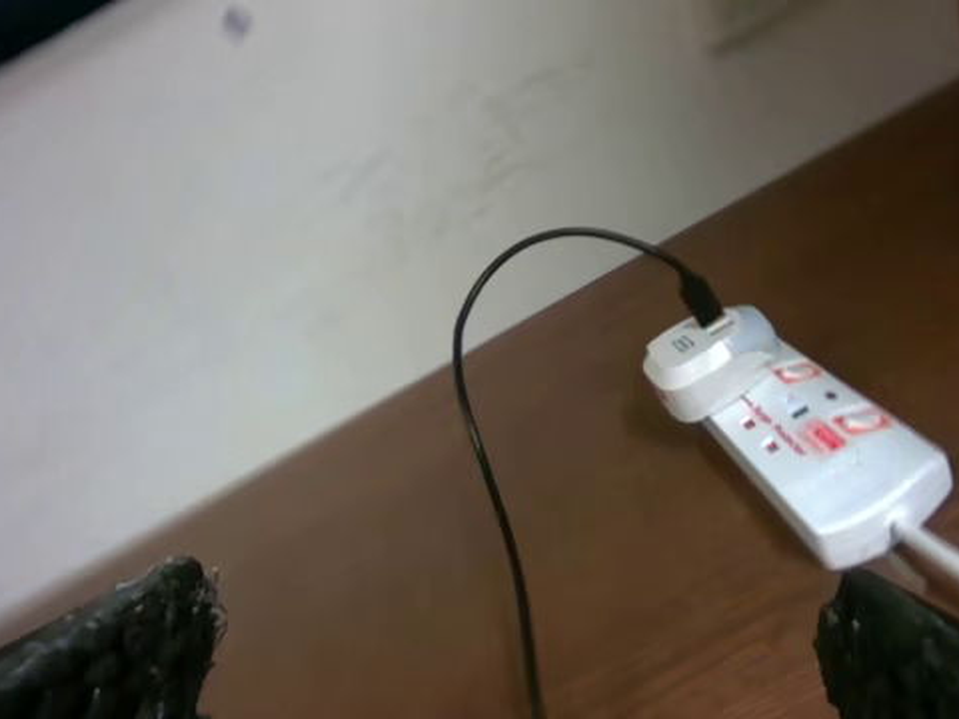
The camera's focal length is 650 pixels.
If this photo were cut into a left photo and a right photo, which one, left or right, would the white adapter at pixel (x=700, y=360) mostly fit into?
Right
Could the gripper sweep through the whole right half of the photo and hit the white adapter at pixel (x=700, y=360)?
Yes
